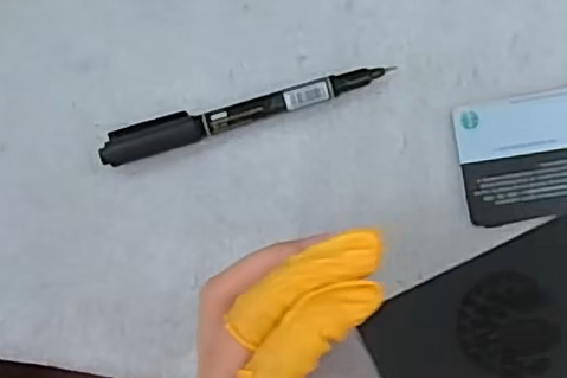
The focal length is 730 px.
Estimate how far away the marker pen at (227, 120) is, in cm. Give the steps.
Edges: (98, 153), (391, 68)
Actual span across the view ≈ 13.5 cm
Apparent span = √((391 − 98)² + (153 − 68)²) = 305 px
Distance from the camera = focal length × actual span ÷ apparent span = 730 × 13.5 ÷ 305 = 32.3 cm
